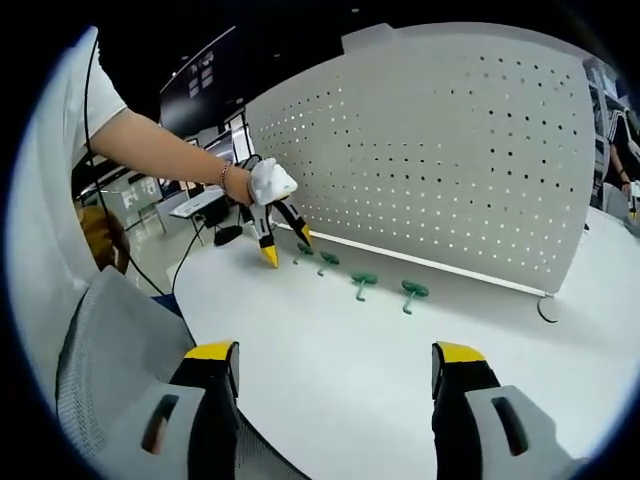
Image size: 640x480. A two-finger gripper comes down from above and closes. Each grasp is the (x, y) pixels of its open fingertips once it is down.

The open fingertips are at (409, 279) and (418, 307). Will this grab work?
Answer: Yes

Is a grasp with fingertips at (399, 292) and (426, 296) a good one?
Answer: No

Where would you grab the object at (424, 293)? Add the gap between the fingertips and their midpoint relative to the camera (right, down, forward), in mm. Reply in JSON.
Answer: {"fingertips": [[394, 289], [435, 293]], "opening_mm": 63, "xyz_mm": [124, 67, 296]}

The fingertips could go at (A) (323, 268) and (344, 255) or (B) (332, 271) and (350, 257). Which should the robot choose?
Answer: A

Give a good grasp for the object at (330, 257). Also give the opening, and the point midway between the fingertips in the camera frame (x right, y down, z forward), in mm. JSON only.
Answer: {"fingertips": [[324, 269], [342, 254]], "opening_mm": 53, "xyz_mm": [3, 29, 400]}

